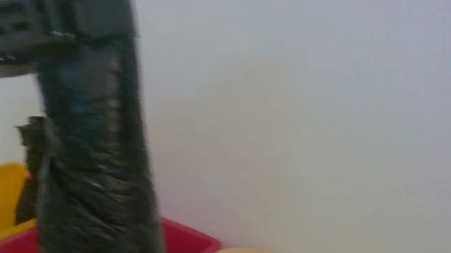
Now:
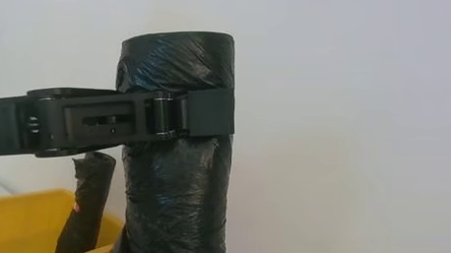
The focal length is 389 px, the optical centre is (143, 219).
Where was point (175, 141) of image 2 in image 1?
[79, 48]
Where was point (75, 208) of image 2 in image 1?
[27, 176]
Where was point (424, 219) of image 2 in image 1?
[355, 128]
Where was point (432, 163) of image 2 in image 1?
[355, 73]
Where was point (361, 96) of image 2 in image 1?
[283, 19]
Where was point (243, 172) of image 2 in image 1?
[185, 114]
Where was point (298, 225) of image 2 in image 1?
[244, 157]
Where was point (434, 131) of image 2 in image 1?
[352, 41]
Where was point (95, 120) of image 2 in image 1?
out of view
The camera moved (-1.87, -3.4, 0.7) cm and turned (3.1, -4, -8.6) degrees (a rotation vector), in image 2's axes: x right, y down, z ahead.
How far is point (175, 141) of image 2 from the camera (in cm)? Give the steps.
Same point in image 1: (79, 48)
Lens distortion: small
With the camera's turn undone = (79, 48) rotated by (-3.1, 4, 8.6) degrees = (132, 68)
Shift in y = 68 - 141 = -73 px
Pixels from centre = 68 - 219 = -151 px
Depth = (focal length * move down - pixels from centre * move ahead) / shift = (389 * (-3.4) - (-151) * 0.7) / (-73) = (-1322.6 - (-105.7)) / (-73) = -1216.9 / (-73) = 16.7 cm
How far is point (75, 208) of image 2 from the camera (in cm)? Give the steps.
Same point in image 1: (27, 176)
Lens distortion: small
With the camera's turn undone = (27, 176) rotated by (-3.1, 4, 8.6) degrees = (62, 183)
Shift in y = 183 - 208 = -25 px
Pixels from centre = 183 - 219 = -36 px
Depth = (focal length * move down - pixels from centre * move ahead) / shift = (389 * (-3.4) - (-36) * 0.7) / (-25) = (-1322.6 - (-25.2)) / (-25) = -1297.4 / (-25) = 51.9 cm
